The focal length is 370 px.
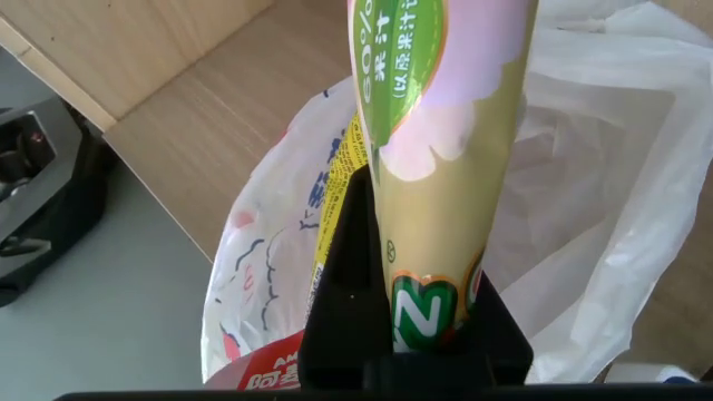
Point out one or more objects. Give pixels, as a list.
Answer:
- bag (624,191)
- packet (447,167)

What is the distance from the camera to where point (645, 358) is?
0.885 feet

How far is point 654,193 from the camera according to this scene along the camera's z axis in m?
0.20

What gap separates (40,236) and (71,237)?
0.09 metres

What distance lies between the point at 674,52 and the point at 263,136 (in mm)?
344

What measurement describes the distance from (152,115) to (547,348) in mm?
472

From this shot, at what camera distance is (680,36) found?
181mm

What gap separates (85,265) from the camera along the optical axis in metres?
1.10

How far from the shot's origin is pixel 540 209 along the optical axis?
326 mm

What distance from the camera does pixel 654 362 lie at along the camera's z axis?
269mm

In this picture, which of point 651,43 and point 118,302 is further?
point 118,302

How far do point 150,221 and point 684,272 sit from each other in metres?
1.24

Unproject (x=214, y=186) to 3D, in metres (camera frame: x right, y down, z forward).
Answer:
(-0.149, -0.013, 0.387)

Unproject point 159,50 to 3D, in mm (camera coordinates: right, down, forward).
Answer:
(-233, -178, 433)

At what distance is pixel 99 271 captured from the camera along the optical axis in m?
1.09

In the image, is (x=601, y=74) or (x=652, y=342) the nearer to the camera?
(x=601, y=74)

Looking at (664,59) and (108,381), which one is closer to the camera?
(664,59)

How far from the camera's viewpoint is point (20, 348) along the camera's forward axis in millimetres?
1028
